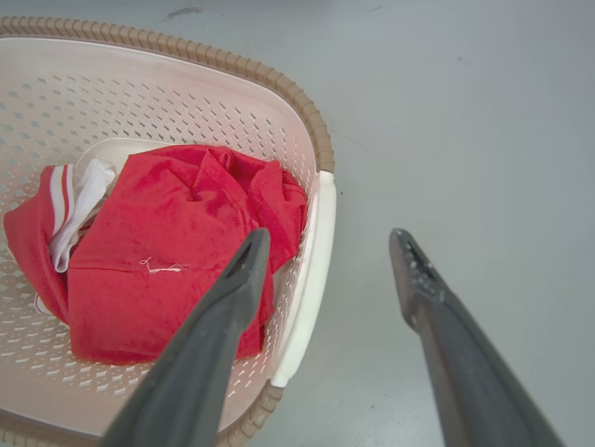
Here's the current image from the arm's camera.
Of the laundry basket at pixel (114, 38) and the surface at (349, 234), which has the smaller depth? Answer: the laundry basket at pixel (114, 38)
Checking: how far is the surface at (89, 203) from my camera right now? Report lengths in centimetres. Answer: 29.1 cm
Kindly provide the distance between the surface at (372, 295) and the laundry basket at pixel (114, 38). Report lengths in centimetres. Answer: 29.1 cm
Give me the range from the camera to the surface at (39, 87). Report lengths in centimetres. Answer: 26.2 cm
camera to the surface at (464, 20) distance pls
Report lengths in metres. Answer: 0.360 m
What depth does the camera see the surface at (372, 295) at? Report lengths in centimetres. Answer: 30.4 cm
